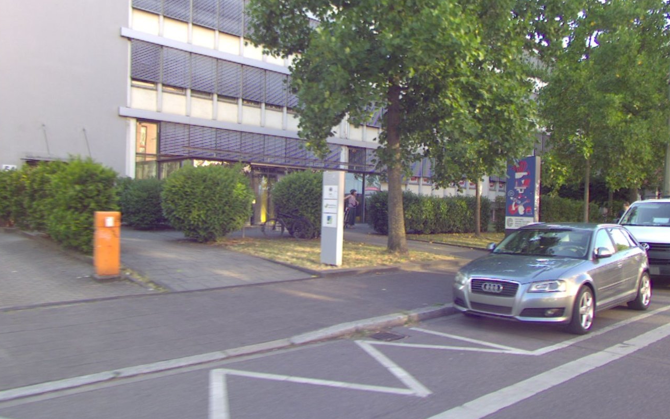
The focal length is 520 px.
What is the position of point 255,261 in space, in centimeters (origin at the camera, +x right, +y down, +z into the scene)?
(-175, 110, 1121)

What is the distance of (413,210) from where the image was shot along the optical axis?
810 inches

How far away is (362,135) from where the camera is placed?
1277 inches

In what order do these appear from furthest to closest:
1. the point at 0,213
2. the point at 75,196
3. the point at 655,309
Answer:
the point at 0,213 > the point at 75,196 > the point at 655,309

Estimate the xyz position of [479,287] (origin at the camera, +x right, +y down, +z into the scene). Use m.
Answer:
(1.94, 1.03, 7.14)

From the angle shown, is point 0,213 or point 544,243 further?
point 0,213

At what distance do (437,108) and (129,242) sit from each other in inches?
339

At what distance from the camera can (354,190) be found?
92.6ft

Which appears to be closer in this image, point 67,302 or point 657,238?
point 67,302

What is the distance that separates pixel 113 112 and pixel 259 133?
24.7 ft

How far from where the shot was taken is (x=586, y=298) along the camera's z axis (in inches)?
276

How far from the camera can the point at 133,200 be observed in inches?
680

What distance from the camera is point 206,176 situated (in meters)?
13.7

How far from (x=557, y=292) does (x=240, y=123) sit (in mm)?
21398

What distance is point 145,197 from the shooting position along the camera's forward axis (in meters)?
17.2

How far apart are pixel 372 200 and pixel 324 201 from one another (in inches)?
354

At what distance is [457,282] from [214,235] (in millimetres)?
8372

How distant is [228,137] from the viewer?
25.6 meters

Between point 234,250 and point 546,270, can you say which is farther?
point 234,250

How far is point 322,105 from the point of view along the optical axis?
11039 mm

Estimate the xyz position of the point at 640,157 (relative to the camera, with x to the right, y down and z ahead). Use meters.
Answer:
(13.41, -2.21, 23.74)

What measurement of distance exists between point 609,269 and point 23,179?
15.6 metres

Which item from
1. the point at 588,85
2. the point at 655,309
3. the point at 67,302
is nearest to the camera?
the point at 67,302
